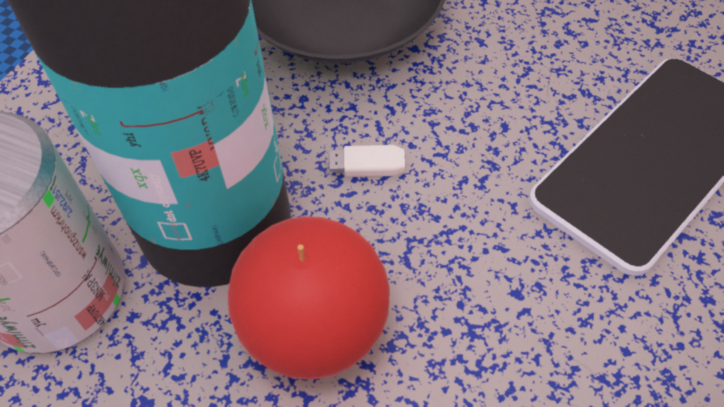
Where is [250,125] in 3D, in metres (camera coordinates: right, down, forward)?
(-0.049, -0.034, 0.314)

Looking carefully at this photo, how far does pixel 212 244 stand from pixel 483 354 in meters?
0.148

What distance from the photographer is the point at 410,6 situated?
1.653 ft

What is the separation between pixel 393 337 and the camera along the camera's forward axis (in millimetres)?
371

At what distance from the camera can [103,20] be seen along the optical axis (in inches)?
9.31

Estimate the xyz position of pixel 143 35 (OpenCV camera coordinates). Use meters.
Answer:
(-0.075, -0.058, 0.245)

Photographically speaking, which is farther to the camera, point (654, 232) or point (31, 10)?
point (654, 232)

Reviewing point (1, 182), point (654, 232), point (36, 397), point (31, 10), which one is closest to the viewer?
point (31, 10)

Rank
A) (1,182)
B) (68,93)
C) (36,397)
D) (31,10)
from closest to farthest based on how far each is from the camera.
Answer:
(31,10) < (68,93) < (1,182) < (36,397)

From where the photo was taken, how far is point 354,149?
0.431 meters

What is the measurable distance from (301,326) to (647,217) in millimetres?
212

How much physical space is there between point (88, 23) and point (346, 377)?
208 mm

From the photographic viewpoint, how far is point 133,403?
35.4cm

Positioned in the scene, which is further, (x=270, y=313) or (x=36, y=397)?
(x=36, y=397)

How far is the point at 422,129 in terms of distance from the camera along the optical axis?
1.477 feet

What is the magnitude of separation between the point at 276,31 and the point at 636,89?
240mm

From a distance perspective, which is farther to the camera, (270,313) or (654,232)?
(654,232)

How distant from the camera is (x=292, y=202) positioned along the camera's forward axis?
0.421 m

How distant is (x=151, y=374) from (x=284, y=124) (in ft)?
0.574

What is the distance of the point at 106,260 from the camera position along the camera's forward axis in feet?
1.185

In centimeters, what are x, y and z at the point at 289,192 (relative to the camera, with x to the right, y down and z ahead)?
(-4.3, -0.6, 42.5)

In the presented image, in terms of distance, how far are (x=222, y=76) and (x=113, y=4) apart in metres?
0.057

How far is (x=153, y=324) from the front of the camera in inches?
14.88
